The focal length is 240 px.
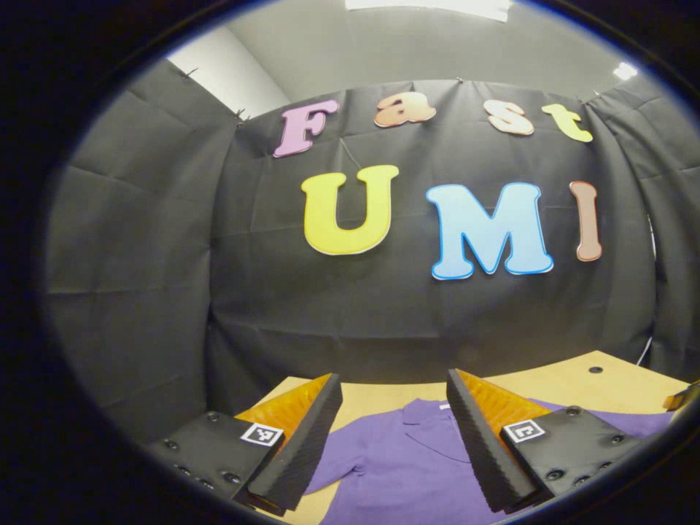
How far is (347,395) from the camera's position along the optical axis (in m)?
0.62

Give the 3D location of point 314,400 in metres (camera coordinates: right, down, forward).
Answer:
(-0.023, 0.085, 0.107)

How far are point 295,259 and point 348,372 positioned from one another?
1.619ft

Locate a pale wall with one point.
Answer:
(231, 72)

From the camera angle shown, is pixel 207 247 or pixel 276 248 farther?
pixel 207 247

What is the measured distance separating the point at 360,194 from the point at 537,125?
846 millimetres

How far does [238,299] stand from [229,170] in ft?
2.60

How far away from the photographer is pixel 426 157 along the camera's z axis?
746 millimetres

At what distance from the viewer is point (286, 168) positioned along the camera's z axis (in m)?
0.95

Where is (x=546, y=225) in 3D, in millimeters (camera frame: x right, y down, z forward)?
(609, -141, 533)

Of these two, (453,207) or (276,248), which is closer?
(453,207)

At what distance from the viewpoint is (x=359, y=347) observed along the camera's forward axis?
0.73 m

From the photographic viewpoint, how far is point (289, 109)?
1075 mm

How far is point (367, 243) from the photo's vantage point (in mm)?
756

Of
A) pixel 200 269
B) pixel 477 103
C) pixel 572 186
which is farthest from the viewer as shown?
pixel 200 269

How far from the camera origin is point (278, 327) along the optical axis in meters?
0.85

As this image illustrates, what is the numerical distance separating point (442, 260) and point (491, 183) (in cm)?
35.7

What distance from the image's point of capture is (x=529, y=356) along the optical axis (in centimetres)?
54.8
